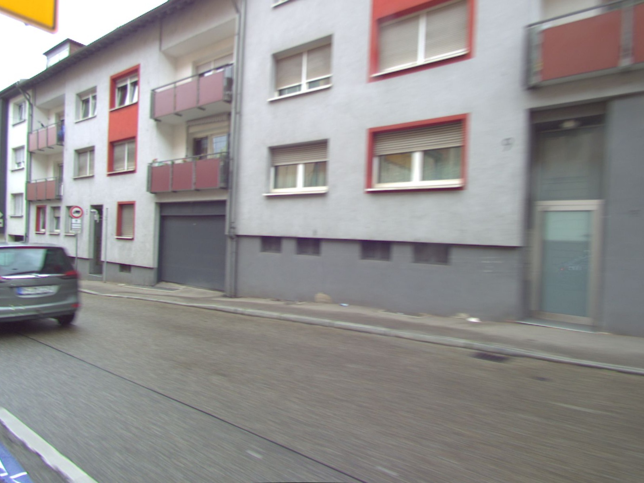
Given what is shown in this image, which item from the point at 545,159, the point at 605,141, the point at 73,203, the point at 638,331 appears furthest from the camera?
the point at 73,203

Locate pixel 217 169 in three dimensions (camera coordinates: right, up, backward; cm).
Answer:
(-337, 225, -1283)

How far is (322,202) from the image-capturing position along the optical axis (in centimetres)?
1073

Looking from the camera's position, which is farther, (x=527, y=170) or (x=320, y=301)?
(x=320, y=301)

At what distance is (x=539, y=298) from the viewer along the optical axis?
848cm

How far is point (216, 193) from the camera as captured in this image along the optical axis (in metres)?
13.2

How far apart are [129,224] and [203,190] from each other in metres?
5.49

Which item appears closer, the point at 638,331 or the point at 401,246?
the point at 638,331

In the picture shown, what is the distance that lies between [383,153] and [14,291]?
25.8 ft

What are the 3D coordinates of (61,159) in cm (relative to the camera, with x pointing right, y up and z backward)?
(-1496, 456, -2241)

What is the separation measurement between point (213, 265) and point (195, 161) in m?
4.47

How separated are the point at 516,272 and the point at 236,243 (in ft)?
26.4

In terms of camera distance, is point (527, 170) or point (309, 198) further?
point (309, 198)

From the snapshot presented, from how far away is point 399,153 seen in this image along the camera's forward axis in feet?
32.9

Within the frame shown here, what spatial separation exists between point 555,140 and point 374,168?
3837mm

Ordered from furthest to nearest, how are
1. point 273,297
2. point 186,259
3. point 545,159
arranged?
point 186,259 > point 273,297 > point 545,159

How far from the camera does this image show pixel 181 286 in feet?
48.3

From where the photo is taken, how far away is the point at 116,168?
17.5 meters

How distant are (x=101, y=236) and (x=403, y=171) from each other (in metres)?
15.6

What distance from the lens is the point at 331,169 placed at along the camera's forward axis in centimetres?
1059

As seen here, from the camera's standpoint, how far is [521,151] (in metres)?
7.93

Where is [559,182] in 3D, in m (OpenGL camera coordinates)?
(4.77, 1.14, -8.30)

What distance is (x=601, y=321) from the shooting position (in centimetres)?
789
